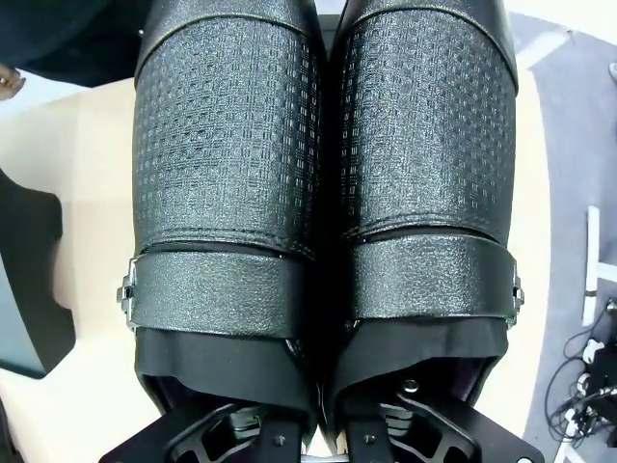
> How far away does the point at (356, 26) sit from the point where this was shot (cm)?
10.1 centimeters
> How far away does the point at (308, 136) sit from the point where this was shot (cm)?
10.3 centimeters
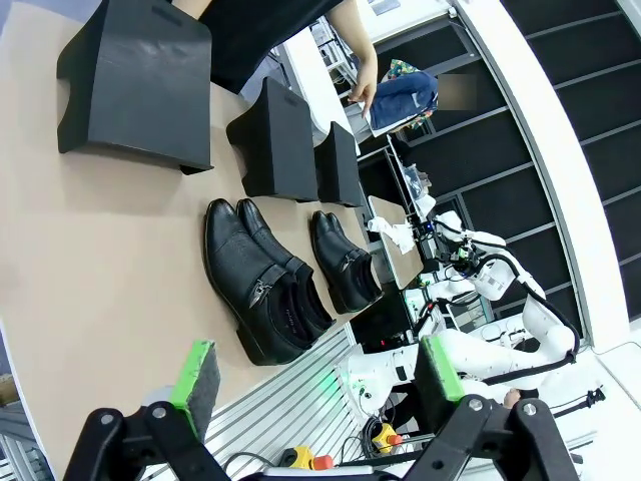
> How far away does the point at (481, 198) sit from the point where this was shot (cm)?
479.2 centimeters
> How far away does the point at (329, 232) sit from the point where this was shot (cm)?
90.7 centimeters
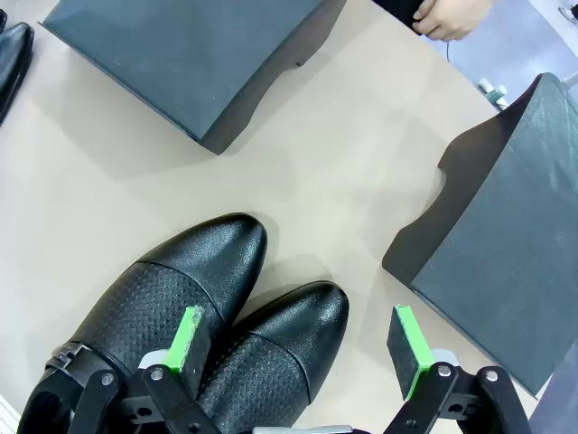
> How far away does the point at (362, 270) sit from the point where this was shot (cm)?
27.0 centimeters
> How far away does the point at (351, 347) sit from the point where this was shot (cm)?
25.9 centimeters
